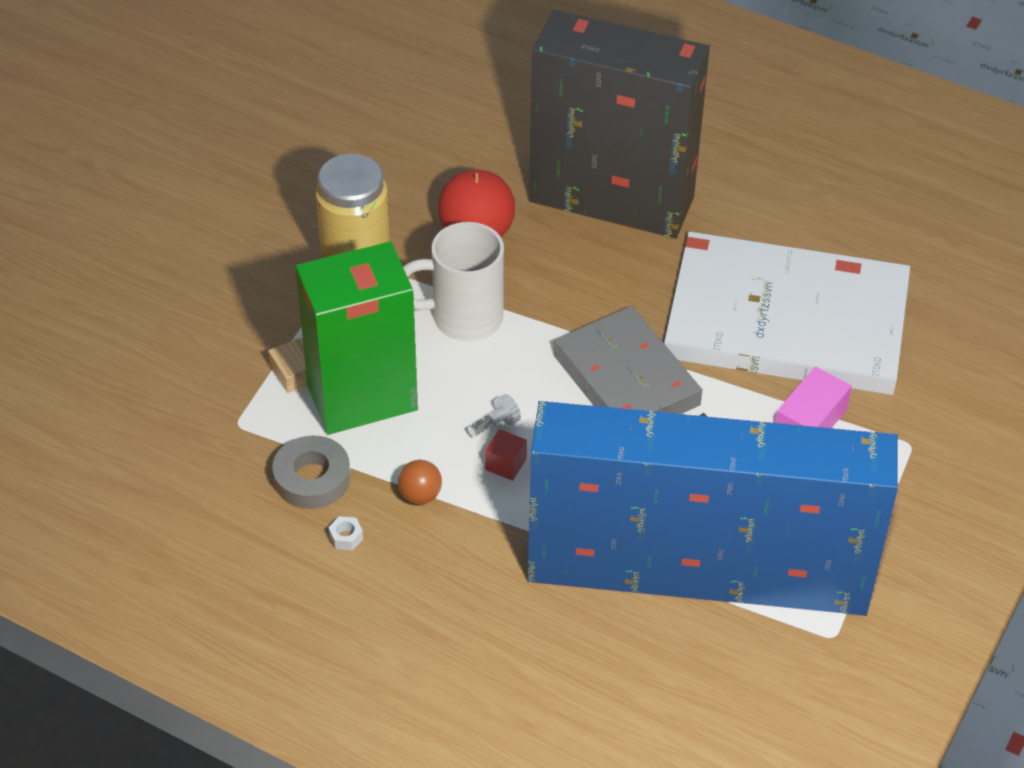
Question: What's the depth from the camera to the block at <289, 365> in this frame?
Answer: About 1.94 metres.

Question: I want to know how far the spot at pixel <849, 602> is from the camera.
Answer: Approximately 1.78 metres.

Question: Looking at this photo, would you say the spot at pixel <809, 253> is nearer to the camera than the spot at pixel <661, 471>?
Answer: no

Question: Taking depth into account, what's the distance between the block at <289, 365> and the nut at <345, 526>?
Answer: Somewhere around 0.18 metres.

